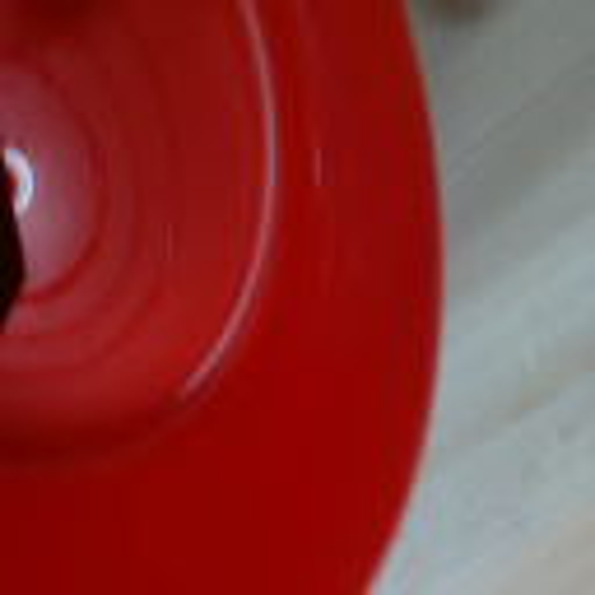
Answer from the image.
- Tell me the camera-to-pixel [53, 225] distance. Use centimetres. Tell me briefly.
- I'd say 10.2 cm.
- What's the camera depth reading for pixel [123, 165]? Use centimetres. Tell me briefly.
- Estimated at 10.0 cm.
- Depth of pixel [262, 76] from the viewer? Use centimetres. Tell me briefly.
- 9.7 cm, roughly.
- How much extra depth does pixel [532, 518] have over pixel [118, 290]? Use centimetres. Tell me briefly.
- Estimated 5.4 cm.
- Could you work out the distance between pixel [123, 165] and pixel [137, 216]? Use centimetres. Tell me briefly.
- They're about 0.8 cm apart.
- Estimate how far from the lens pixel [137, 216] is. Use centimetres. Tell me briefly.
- I'd estimate 10.4 cm.
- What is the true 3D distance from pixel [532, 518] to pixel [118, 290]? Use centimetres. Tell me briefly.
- About 12.4 cm, straight-line.
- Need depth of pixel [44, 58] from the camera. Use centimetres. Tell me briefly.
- Its depth is about 9.1 cm.
